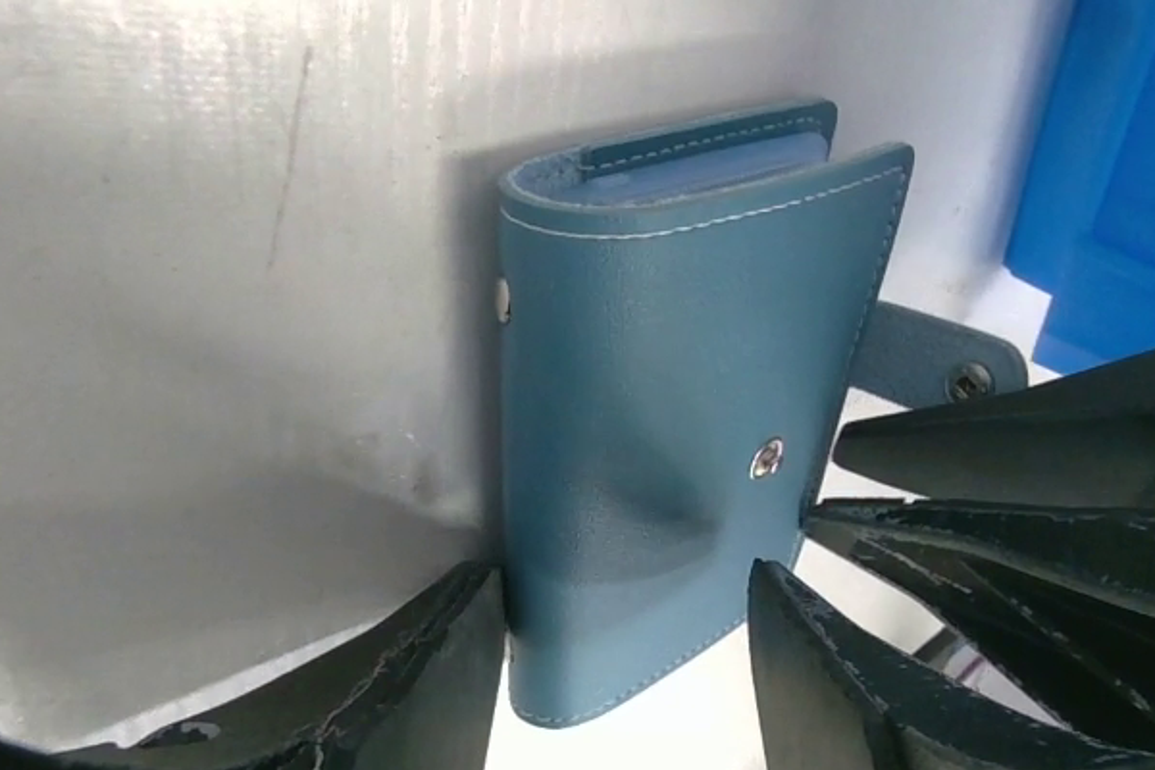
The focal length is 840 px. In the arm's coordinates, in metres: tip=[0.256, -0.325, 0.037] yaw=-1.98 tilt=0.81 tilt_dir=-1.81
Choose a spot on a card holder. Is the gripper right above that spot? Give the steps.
Card holder: at (693, 239)
Where the gripper would land: (620, 573)
Error right in the image ≈ 0.011 m
Error up in the image ≈ 0.062 m
Image right, in the arm's axes = (cos(yaw), sin(yaw)) = (cos(-1.98), sin(-1.98)) = (-0.398, -0.917)
Image up, in the arm's axes = (-sin(yaw), cos(yaw)) = (0.917, -0.398)
Move = error right · image right + error up · image up = 0.011 · (-0.398, -0.917) + 0.062 · (0.917, -0.398) = (0.052, -0.035) m
Target = tip + move = (0.256, -0.325) + (0.052, -0.035) = (0.308, -0.360) m
Distance to move = √(0.052² + (-0.035)²) = 0.063 m
Lined up (within 0.02 m)? 0.063 ≥ 0.02, so no
